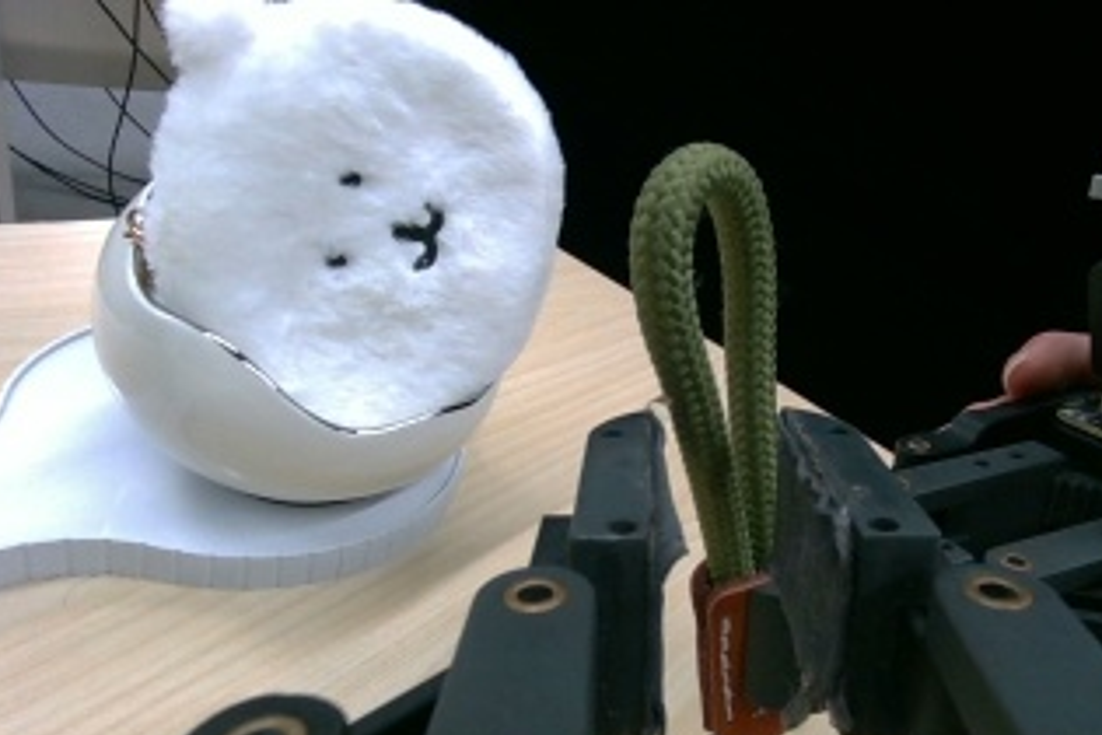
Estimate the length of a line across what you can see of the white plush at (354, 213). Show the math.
True size: about 12.6 cm
Endpoints: (148, 213), (561, 213)
Size in the image = 561 - 148 = 413 px
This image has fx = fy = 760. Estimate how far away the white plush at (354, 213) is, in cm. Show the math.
Distance = focal length * true size / size in the image = 760 * 12.6 / 413 = 23.2 cm
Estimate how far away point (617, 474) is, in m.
0.090
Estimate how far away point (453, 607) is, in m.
0.281
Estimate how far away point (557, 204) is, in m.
0.272
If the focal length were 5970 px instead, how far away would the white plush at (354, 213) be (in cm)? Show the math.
Distance = focal length * true size / size in the image = 5970 * 12.6 / 413 = 182.1 cm
